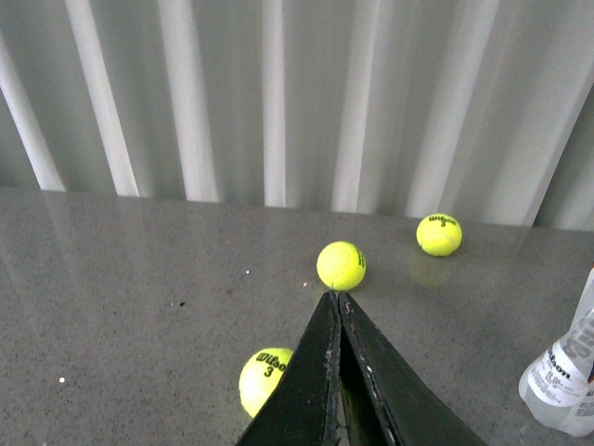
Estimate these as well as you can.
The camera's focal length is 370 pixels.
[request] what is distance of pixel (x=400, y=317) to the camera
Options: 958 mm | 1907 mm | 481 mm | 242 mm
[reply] 481 mm
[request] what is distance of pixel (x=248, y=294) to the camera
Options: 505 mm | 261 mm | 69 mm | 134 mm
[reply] 505 mm
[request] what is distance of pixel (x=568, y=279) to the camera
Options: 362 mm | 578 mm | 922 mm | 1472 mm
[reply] 578 mm
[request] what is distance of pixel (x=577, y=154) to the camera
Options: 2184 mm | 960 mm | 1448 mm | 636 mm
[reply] 636 mm
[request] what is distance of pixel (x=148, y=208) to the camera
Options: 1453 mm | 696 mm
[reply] 696 mm
